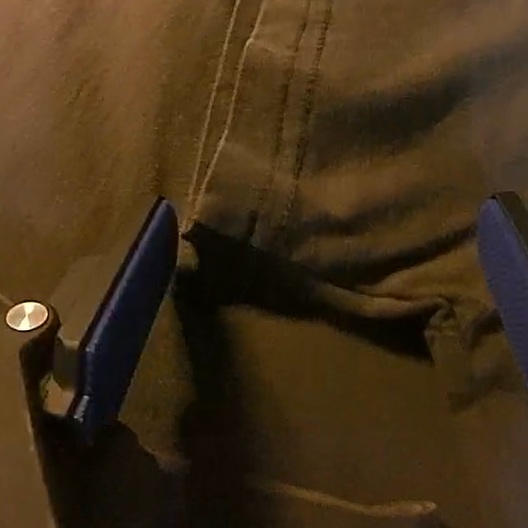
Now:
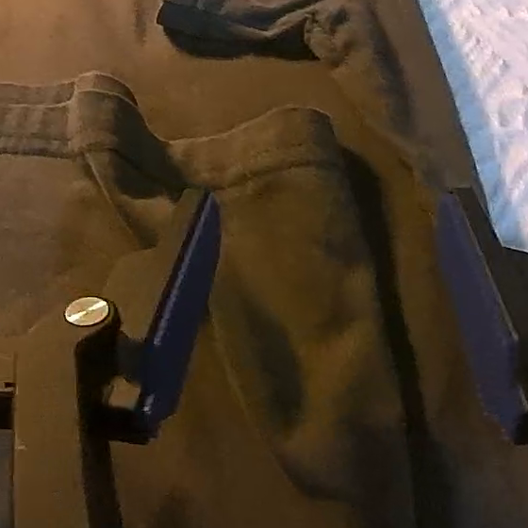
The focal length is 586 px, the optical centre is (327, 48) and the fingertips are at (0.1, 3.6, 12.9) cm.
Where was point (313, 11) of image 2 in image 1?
[449, 288]
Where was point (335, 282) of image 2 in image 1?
out of view
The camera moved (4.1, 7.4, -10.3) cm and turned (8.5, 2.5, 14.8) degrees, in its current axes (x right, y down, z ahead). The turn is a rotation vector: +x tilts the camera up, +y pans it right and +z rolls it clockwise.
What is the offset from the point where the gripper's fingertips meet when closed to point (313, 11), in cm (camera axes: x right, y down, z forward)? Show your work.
Match in image 1: (449, 288)
Lens distortion: significant, but it mostly cancels in the depth
Corrected for the turn = (449, 288) rotated by (-8.5, -2.5, -14.8) degrees = (503, 353)
Parallax in y = 353 − 11 = 342 px
Pixels from centre = 353 − 48 = 305 px
Depth = (focal length × move down − pixels from centre × move ahead) ÷ parallax = (586 × 7.4 − 305 × (-10.3)) ÷ 342 = (4336.4 − (-3141.5)) ÷ 342 = 7477.9 ÷ 342 = 21.9 cm
Right of the camera = (x − centre x) × depth ÷ focal length = (313 − 327) × 21.9 ÷ 586 = -0.5 cm
Down from the camera = (y − centre y) × depth ÷ focal length = (11 − 48) × 21.9 ÷ 586 = -1.4 cm
From the fingertips = (right, down, depth) − fingertips = (-0.5, -1.4, 21.9) − (0.1, 3.6, 12.9) = (-0.6, -5.0, 9.0) cm
Would closing now pinch that exact spot? no
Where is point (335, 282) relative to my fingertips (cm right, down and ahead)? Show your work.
Match in image 1: out of view, so can't triangulate
Depth by eye ≈ 14.4 cm
Right of the camera ≈ 0.2 cm
Down from the camera ≈ 6.1 cm
From the fingertips = (right, down, depth) − fingertips = (0.2, 6.1, 14.4) − (0.1, 3.6, 12.9) = (0.1, 2.5, 1.5) cm
Would closing now pinch that exact spot? no
